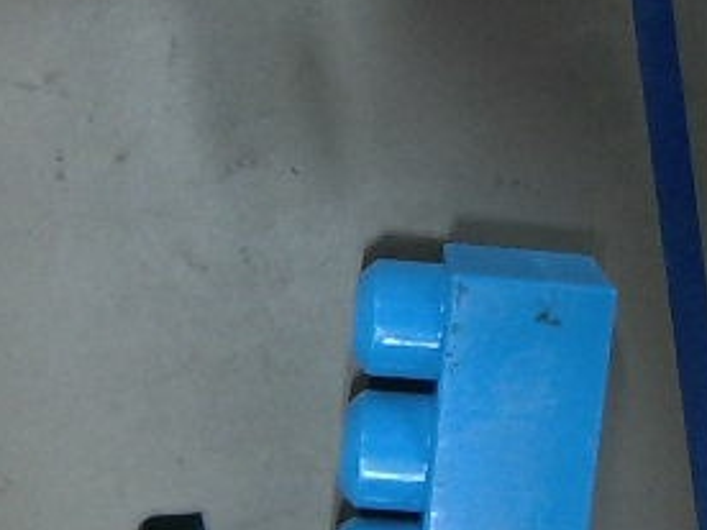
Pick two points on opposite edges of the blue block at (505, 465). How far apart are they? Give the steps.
True size ≈ 5.6 cm
Edges: (345, 449), (592, 474)
Size in the image = √((592 − 345)² + (474 − 449)²) = 248 px
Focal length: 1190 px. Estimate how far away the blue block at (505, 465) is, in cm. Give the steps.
Depth = focal length × true size ÷ size in the image = 1190 × 5.6 ÷ 248 = 26.9 cm
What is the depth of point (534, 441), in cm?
26.6
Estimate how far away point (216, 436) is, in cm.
29.3
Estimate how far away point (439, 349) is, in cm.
26.6
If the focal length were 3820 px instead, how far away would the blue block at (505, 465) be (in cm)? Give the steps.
Depth = focal length × true size ÷ size in the image = 3820 × 5.6 ÷ 248 = 86.3 cm
